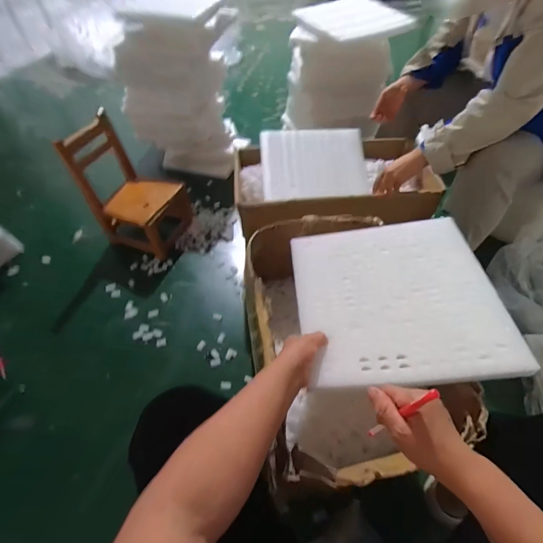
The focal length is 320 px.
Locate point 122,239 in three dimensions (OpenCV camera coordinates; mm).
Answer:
(-559, -119, 1183)

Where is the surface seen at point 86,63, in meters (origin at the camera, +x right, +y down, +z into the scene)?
(-1.223, -1.375, 2.085)

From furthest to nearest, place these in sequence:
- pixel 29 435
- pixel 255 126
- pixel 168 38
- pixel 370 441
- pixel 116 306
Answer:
1. pixel 255 126
2. pixel 168 38
3. pixel 116 306
4. pixel 29 435
5. pixel 370 441

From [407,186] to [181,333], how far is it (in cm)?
86.5

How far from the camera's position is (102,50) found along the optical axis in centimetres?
209.6

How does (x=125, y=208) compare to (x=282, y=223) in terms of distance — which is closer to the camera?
(x=282, y=223)

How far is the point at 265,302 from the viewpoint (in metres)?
0.603

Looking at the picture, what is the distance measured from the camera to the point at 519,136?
776mm

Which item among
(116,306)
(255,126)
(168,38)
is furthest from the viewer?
(255,126)

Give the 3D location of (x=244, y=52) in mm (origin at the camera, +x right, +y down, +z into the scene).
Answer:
(-199, -1615, 2326)

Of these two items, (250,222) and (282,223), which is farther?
(250,222)

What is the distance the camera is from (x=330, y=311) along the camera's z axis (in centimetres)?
56.9

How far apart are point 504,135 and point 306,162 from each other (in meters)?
0.536

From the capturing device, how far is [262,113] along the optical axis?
1.855 metres

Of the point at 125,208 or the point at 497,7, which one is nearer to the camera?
the point at 497,7

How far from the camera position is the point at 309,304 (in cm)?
58.0

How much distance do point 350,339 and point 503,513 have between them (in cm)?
27.8

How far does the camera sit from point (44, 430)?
2.486 feet

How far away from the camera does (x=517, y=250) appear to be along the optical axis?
1096 millimetres

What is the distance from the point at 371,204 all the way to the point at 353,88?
1.836ft

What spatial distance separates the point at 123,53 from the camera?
112.8 cm

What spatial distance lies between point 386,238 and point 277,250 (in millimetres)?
241

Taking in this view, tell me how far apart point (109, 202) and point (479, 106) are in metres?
1.127
